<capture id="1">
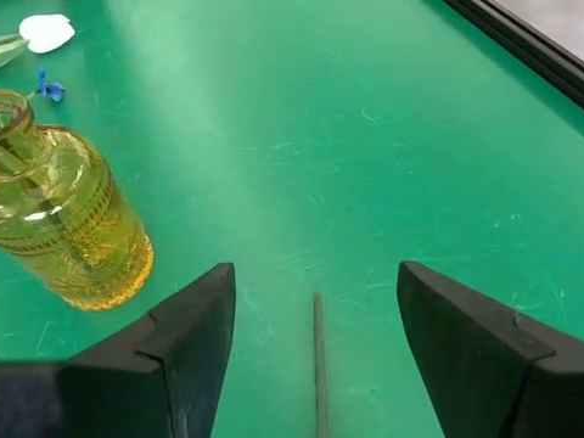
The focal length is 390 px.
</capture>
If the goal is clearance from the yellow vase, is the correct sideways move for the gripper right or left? right
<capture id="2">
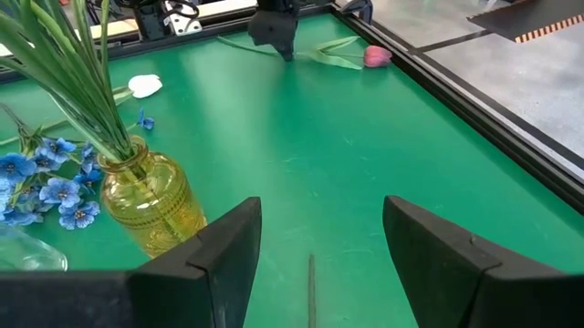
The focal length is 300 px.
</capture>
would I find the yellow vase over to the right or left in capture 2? left
